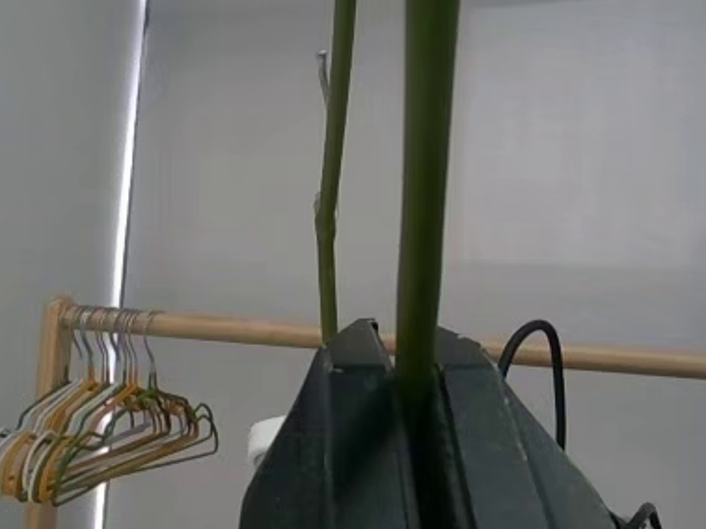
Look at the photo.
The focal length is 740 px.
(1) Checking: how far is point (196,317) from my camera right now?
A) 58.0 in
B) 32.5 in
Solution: B
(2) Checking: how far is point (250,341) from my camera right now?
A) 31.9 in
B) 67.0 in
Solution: A
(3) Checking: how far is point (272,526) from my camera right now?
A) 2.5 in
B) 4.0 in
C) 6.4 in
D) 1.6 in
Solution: A
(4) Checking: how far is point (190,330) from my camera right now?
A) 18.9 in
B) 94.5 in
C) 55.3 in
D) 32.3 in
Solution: D
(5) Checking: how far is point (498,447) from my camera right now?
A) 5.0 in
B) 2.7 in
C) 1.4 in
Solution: B
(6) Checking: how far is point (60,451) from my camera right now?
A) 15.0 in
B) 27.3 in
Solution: B
